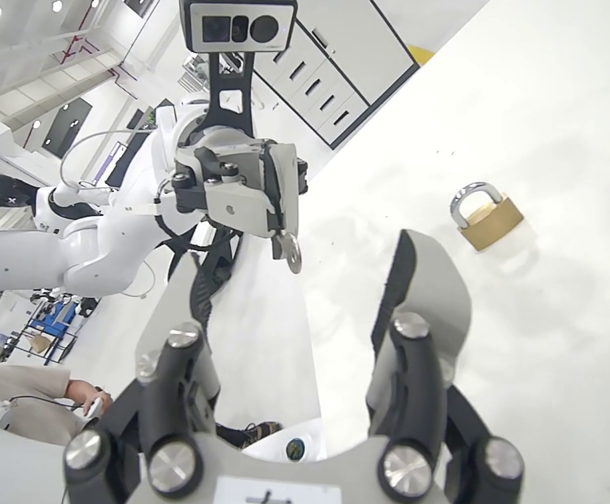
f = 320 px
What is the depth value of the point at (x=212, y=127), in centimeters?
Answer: 25
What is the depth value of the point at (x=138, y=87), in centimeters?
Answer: 514
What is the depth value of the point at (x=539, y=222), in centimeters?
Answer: 25
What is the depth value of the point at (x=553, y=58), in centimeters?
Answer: 32
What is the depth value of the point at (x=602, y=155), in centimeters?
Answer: 24
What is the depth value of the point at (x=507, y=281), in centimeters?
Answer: 25
